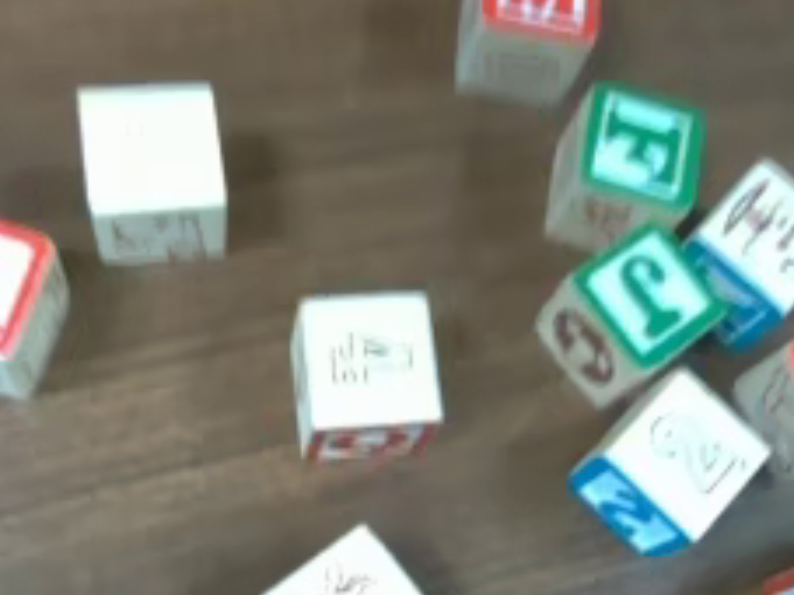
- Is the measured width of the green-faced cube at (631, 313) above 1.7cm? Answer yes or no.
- yes
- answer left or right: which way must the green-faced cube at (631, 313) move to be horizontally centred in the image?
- left
